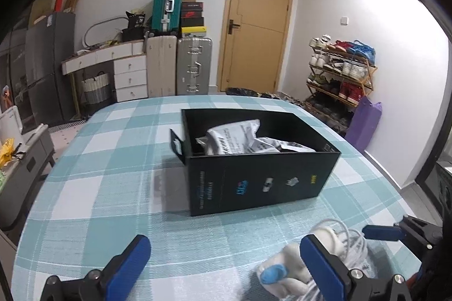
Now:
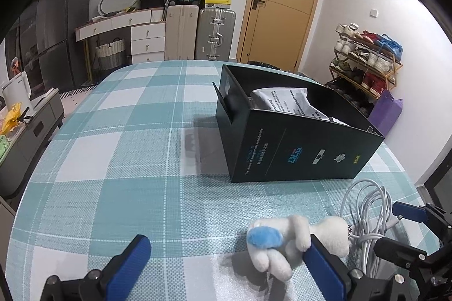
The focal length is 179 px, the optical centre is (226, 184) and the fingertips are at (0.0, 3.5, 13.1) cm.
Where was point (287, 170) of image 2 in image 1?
[239, 201]
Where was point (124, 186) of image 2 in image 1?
[105, 223]
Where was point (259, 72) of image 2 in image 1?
[214, 110]
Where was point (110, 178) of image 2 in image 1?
[94, 217]
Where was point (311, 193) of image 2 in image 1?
[267, 218]
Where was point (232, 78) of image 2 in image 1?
[184, 124]
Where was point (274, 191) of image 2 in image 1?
[230, 220]
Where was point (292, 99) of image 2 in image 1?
[242, 133]
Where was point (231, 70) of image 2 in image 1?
[186, 114]
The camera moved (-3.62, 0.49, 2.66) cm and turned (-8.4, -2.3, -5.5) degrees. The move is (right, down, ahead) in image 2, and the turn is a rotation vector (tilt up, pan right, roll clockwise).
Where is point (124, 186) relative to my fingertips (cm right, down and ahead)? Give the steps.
In image 1: (105, 223)
Lens distortion: too large to triangulate
Estimated depth ~ 14.1 cm
Right of the camera ~ -9.1 cm
Down from the camera ~ 0.2 cm
Offset = (right, down, depth) - fingertips = (-9.1, 0.2, 14.1) - (0.0, 3.5, 13.1) = (-9.1, -3.3, 1.0) cm
Would closing now pinch that exact spot? no
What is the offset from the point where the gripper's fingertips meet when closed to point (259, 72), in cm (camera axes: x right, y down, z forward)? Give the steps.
In image 1: (214, 110)
Lens distortion: too large to triangulate
Estimated depth ~ 18.5 cm
Right of the camera ~ 4.1 cm
Down from the camera ~ -13.8 cm
Offset = (right, down, depth) - fingertips = (4.1, -13.8, 18.5) - (0.0, 3.5, 13.1) = (4.1, -17.3, 5.4) cm
Would closing now pinch that exact spot? no
